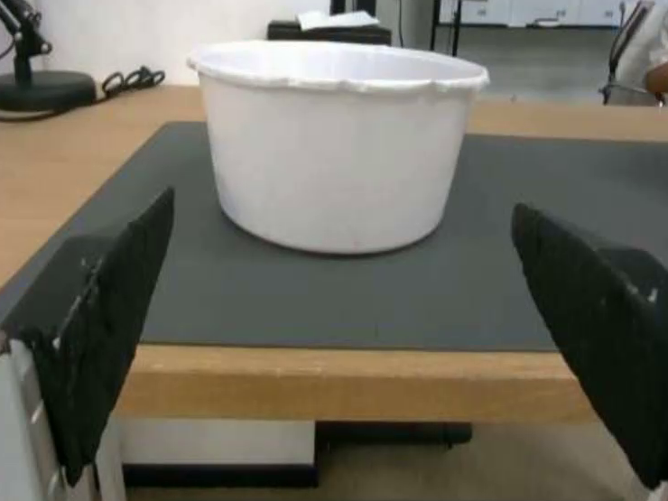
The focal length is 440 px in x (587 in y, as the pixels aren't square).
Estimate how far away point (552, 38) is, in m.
2.960
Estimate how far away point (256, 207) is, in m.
0.306
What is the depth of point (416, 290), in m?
0.294
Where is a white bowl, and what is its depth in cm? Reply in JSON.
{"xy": [336, 136], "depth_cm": 27.1}
